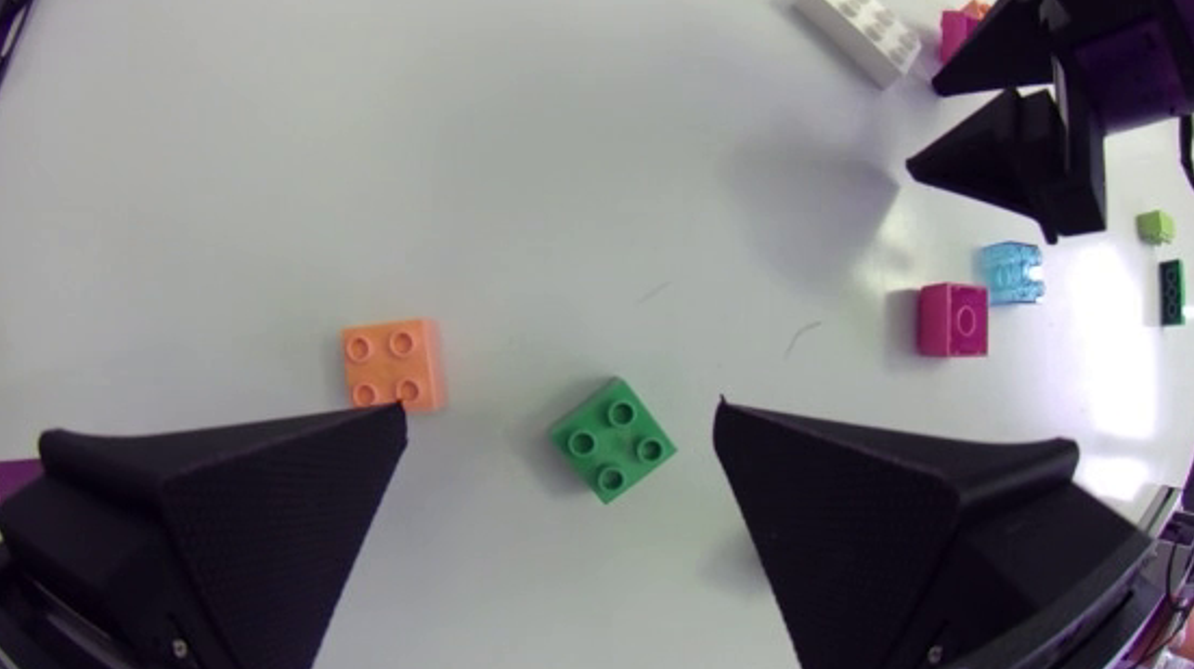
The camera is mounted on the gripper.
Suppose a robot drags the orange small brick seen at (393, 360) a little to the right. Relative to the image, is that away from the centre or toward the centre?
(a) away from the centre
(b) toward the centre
b
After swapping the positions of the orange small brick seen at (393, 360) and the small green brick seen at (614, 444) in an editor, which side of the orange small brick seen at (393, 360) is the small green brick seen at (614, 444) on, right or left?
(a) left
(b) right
a
